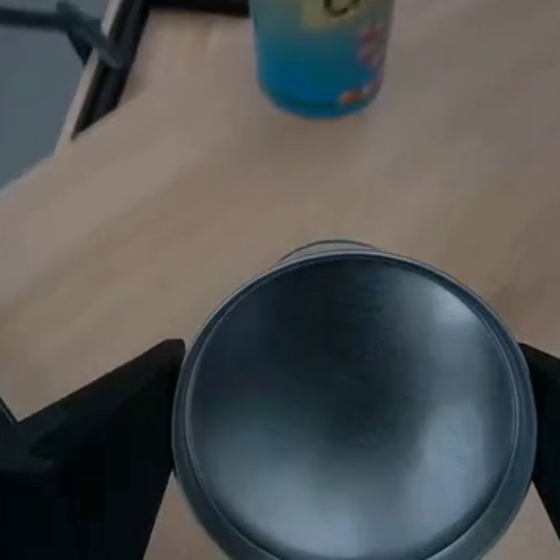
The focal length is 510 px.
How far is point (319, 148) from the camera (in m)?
0.24
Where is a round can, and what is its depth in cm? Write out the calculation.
Pixel: (356, 411)
Edges: (174, 400), (532, 400)
Apparent size = 532 - 174 = 358 px
True size: about 6.5 cm
Depth = focal length * true size / apparent size = 510 * 6.5 / 358 = 9.3 cm
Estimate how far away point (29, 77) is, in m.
1.42
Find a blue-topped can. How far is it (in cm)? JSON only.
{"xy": [322, 32], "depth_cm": 20.9}
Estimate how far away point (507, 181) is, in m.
0.24
